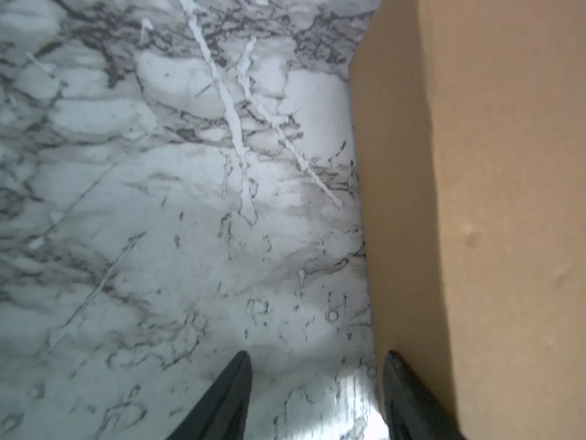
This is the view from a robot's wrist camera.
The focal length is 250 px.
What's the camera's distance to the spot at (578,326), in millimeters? about 65 millimeters
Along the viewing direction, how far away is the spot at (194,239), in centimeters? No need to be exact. about 10 centimeters
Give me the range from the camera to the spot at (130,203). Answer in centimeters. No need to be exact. about 10 centimeters
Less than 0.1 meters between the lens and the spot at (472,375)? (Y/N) Y
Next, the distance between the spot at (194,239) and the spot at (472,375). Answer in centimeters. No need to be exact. about 10 centimeters
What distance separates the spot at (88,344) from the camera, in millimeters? about 93 millimeters
